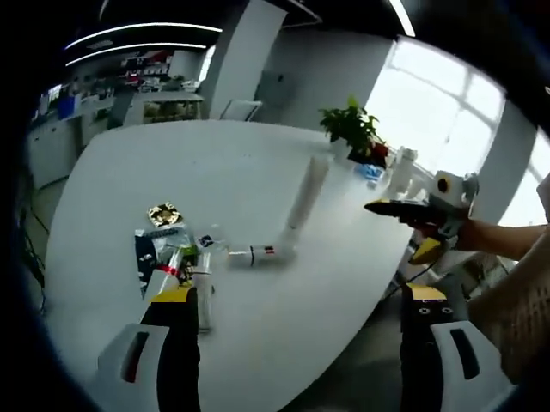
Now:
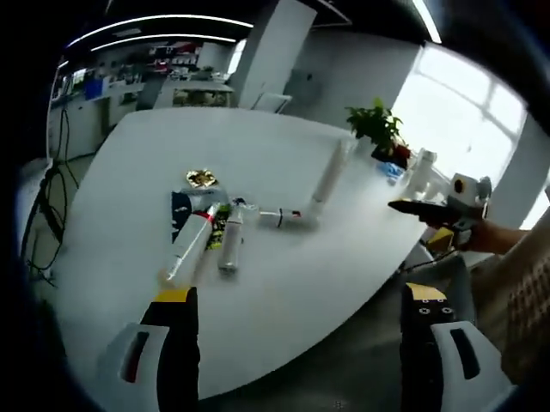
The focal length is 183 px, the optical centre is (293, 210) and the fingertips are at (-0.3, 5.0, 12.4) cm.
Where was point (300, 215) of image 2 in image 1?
[273, 251]
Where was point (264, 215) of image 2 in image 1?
[234, 256]
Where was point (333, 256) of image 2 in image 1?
[315, 289]
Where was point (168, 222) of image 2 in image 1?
[135, 273]
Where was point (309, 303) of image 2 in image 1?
[295, 348]
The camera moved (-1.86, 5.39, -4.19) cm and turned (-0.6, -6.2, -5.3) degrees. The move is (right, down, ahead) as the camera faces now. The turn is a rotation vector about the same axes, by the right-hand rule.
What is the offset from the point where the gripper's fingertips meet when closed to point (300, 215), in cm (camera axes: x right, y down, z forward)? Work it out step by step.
Match in image 1: (273, 251)
Lens distortion: small
With the camera's turn undone = (273, 251) rotated by (0.6, 6.2, 5.3) degrees = (289, 248)
Parallax in y = 248 - 215 = 33 px
Pixels from centre = 248 - 210 = 38 px
Depth = (focal length · move down - pixels from centre · move ahead) / parallax = (183 · 5.39 - 38 · (-4.19)) / 33 = (986.37 - (-159.22)) / 33 = 1145.59 / 33 = 34.7 cm
Right of the camera = (x - centre x) · depth / focal length = (300 - 293) · 34.7 / 183 = 1.3 cm
Down from the camera = (y - centre y) · depth / focal length = (215 - 210) · 34.7 / 183 = 0.9 cm
From the fingertips = (right, down, depth) - fingertips = (1.3, 0.9, 34.7) - (-0.3, 5.0, 12.4) = (1.6, -4.1, 22.3) cm
Would closing now pinch that exact spot? no
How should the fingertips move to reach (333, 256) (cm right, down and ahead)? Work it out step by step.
Match in image 1: (315, 289)
Lens distortion: too large to triangulate
Depth ≈ 33.3 cm
Right of the camera ≈ 7.4 cm
Down from the camera ≈ 8.6 cm
From the fingertips = (right, down, depth) - fingertips = (7.4, 8.6, 33.3) - (-0.3, 5.0, 12.4) = (7.7, 3.6, 20.9) cm
Would closing now pinch that exact spot? no
